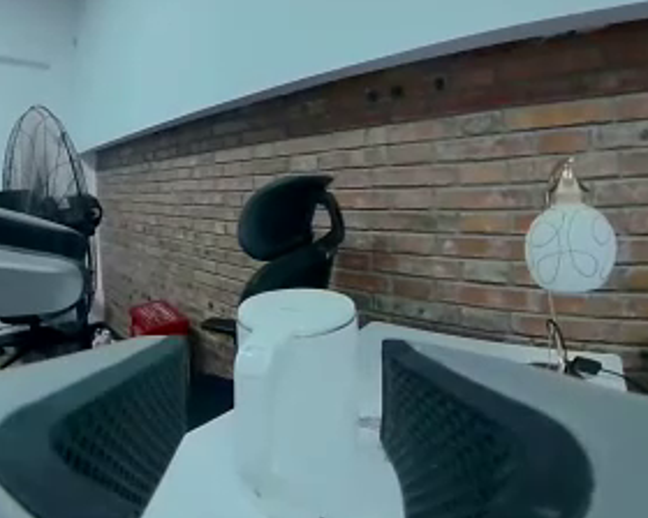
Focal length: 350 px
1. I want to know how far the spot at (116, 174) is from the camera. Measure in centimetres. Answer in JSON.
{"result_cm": 203.1}
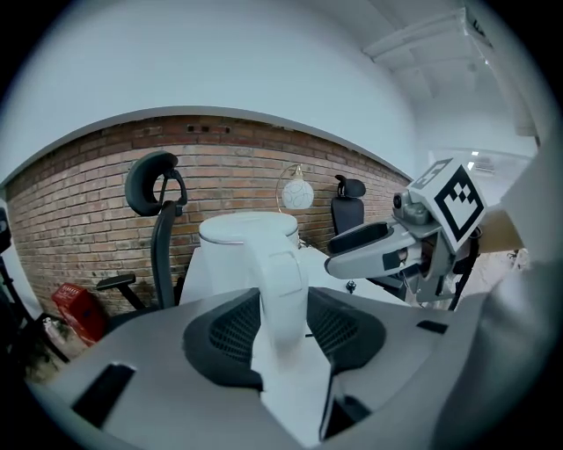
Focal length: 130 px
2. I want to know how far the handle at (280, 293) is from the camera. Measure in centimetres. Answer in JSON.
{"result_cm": 8.5}
